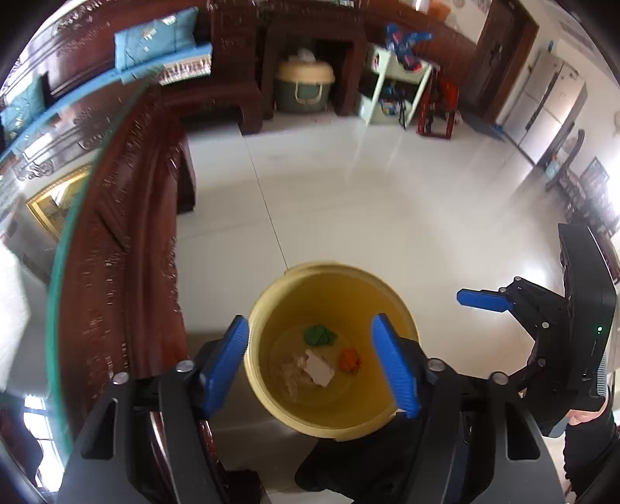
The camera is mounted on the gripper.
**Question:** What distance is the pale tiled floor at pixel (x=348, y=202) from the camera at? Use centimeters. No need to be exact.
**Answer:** around 89 centimeters

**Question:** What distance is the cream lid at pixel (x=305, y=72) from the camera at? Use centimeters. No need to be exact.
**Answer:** around 95 centimeters

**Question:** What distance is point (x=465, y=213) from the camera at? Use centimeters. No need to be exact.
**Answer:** around 100 centimeters

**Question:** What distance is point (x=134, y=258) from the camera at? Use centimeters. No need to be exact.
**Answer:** around 25 centimeters

